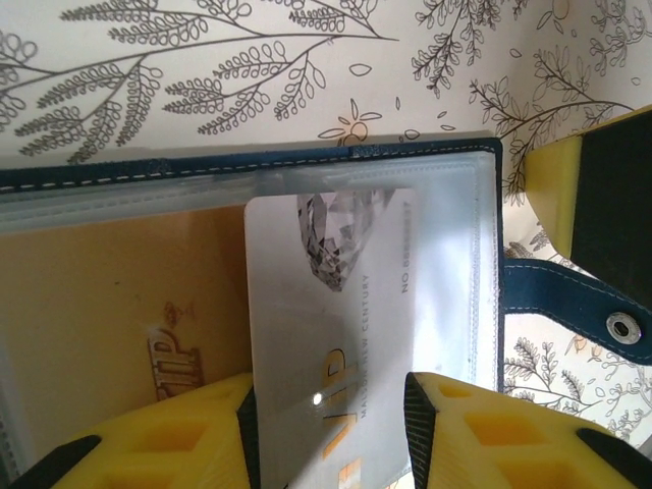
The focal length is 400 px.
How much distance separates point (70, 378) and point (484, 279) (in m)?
0.11

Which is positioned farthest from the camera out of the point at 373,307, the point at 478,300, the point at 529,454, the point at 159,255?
the point at 478,300

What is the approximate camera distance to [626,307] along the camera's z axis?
11.5 cm

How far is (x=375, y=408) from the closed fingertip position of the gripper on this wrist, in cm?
1.9

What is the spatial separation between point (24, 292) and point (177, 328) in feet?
0.09

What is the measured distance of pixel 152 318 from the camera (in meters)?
0.08

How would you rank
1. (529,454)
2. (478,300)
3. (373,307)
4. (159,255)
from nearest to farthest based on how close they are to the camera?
(529,454) < (159,255) < (373,307) < (478,300)

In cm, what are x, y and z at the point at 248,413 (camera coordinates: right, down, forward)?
(-1.5, 3.2, 7.4)

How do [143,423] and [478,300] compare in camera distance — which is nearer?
[143,423]

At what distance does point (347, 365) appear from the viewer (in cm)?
9.7

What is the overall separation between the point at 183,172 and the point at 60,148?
22mm

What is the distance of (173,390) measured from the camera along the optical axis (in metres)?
0.08

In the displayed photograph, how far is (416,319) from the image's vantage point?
0.11m

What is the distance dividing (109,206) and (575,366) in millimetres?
196

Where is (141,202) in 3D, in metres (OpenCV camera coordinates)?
(-0.037, -0.008, 0.078)

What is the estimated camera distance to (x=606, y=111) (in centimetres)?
15.8

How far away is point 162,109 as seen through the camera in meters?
0.08

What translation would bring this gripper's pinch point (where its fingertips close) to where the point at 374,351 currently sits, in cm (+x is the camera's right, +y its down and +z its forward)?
(1.0, -0.7, 0.9)

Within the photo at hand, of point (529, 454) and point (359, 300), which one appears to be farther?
point (359, 300)

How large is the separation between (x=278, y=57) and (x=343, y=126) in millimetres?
23

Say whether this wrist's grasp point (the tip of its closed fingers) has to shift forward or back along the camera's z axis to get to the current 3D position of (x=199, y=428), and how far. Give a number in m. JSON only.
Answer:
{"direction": "back", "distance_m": 0.025}

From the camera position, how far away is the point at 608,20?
14.9 centimetres

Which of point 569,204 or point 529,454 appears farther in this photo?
point 569,204

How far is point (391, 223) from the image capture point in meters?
0.10

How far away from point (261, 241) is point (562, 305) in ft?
0.34

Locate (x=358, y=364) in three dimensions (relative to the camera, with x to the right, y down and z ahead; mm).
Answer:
(7, 30, 99)

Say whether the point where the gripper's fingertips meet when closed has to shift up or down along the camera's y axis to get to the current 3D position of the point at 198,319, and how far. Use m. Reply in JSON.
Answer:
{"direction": "up", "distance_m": 0.018}
